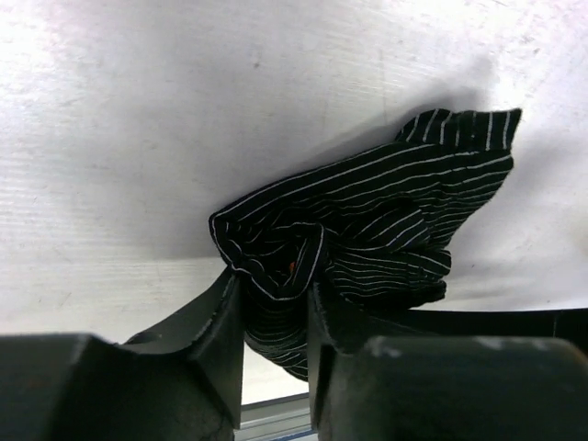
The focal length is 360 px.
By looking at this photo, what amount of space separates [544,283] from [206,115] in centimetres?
30.9

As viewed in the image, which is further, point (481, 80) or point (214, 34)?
point (481, 80)

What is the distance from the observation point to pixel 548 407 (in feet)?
0.10

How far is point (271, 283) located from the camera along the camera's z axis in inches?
5.09

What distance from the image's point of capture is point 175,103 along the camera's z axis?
0.10 meters

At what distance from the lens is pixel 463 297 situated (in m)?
0.26

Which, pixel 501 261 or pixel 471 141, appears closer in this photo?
pixel 471 141

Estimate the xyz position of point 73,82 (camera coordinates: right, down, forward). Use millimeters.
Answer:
(-57, -37, 93)

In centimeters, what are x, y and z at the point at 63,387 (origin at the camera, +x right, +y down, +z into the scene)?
(-2.3, 1.7, 3.6)

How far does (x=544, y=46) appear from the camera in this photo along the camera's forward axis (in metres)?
0.13

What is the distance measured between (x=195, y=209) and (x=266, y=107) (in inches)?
1.81

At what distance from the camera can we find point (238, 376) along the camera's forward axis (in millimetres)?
124

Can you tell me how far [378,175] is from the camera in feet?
0.45

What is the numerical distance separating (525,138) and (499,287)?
0.475 ft

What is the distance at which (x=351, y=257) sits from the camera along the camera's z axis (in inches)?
6.16

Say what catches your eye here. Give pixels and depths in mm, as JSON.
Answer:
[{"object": "underwear", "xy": [367, 220], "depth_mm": 150}]

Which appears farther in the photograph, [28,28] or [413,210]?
[413,210]

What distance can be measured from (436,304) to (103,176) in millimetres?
229
